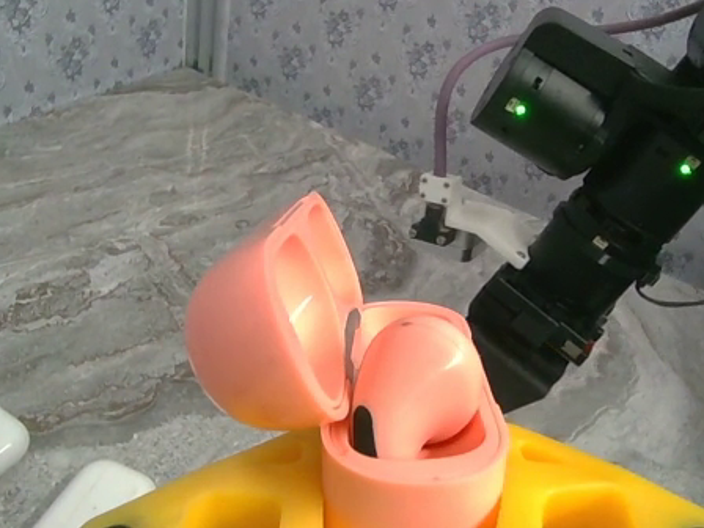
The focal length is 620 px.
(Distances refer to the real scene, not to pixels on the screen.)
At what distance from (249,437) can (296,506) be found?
0.335 metres

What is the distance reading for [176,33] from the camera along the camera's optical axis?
0.813m

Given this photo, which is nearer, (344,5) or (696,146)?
(696,146)

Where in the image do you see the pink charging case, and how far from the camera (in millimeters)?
[264,327], 60 millimeters

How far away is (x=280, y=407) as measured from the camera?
6.5 centimetres

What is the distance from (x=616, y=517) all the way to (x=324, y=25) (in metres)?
0.774

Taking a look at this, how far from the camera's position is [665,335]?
54.8 cm

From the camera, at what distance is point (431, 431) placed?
0.231 feet

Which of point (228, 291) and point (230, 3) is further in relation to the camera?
point (230, 3)

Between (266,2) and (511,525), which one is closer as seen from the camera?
(511,525)

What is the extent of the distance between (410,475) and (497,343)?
285mm

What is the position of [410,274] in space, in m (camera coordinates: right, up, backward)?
(0.053, -0.009, -0.551)

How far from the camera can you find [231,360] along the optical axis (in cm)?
6.3

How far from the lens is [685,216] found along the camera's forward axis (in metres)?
0.294

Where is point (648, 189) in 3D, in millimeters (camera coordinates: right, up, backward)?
(144, 36, -289)

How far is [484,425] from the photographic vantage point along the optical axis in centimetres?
7.2

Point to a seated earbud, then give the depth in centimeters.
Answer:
[421, 374], 7.0 centimeters

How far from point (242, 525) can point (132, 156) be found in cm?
60.0

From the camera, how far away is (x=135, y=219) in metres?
0.539
